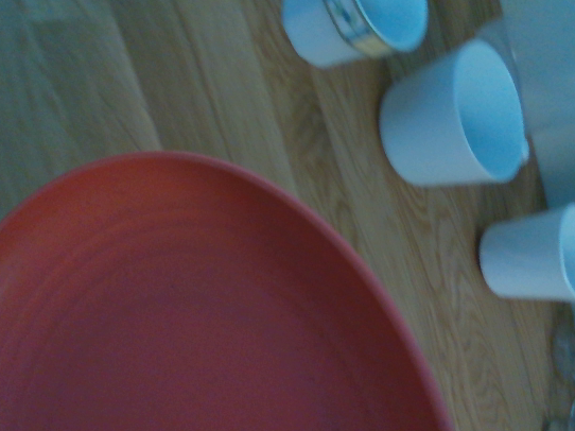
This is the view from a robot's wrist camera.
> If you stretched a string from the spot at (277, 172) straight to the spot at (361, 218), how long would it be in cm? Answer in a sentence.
It comes to 9.1 cm.
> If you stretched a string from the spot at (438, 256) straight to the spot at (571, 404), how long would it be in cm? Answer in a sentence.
It comes to 29.4 cm.
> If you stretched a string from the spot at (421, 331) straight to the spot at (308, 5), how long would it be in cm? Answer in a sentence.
It comes to 28.0 cm.
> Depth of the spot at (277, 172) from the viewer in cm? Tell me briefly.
Roughly 44.5 cm.
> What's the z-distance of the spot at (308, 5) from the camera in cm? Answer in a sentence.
It's about 44.1 cm away.
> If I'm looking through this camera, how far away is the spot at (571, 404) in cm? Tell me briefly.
72.2 cm or so.
